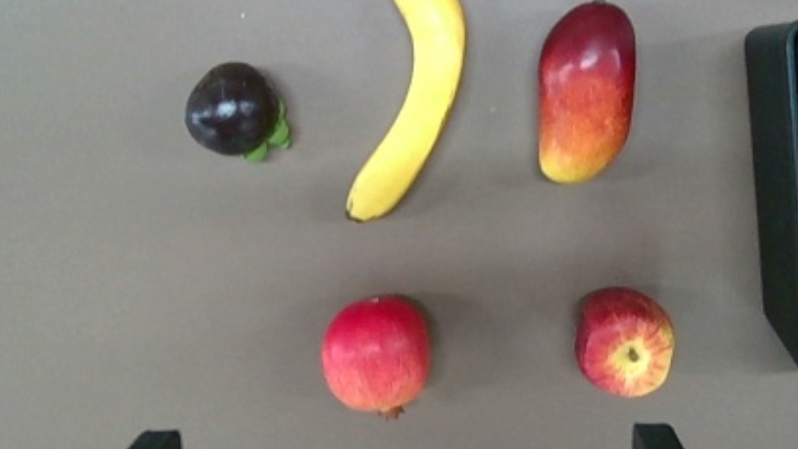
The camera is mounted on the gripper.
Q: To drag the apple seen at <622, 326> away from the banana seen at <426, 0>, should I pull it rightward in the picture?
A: yes
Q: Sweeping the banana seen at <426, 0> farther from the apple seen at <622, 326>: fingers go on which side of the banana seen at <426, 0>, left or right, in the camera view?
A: right
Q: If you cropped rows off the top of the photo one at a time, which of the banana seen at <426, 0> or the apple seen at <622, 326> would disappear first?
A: the banana
